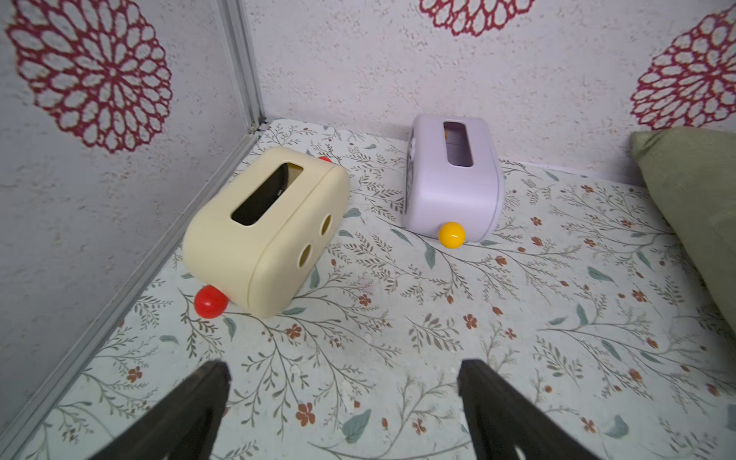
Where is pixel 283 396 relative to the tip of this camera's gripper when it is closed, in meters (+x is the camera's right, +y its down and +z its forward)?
(-0.065, 0.101, 0.153)

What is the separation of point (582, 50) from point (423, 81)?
0.225 m

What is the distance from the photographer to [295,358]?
268 mm

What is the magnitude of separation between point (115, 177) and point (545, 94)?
639 millimetres

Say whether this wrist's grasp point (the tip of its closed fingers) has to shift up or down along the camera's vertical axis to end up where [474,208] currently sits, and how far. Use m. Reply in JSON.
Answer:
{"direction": "up", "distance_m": 0.072}

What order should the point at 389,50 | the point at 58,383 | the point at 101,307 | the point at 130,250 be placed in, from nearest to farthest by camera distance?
1. the point at 58,383
2. the point at 101,307
3. the point at 130,250
4. the point at 389,50

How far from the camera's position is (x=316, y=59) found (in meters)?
0.478

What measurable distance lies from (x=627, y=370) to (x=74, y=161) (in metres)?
0.628

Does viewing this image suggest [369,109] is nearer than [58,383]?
No

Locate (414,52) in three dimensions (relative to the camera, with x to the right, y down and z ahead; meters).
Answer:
(0.109, -0.276, 0.430)

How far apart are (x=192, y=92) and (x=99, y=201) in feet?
0.676

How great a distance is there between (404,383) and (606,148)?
52.6 cm

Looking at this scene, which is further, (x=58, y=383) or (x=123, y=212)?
(x=123, y=212)

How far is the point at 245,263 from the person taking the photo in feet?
0.734

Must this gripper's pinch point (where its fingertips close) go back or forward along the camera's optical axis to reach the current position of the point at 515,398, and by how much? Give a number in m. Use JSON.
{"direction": "back", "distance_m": 0.026}

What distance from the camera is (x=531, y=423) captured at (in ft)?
0.204

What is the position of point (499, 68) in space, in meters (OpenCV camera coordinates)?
(0.242, -0.242, 0.415)

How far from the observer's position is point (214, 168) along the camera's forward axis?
483mm

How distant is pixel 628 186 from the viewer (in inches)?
17.70

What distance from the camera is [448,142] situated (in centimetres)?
33.6

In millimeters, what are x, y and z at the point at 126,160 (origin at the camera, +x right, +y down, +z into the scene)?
(-285, -82, 328)

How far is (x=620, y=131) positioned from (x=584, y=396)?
1.371 feet

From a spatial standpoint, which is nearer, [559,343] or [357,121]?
[559,343]

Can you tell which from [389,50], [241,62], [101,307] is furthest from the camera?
[241,62]

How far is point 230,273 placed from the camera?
0.750ft

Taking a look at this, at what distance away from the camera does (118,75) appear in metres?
0.301

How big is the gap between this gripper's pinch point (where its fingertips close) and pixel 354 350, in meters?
0.194
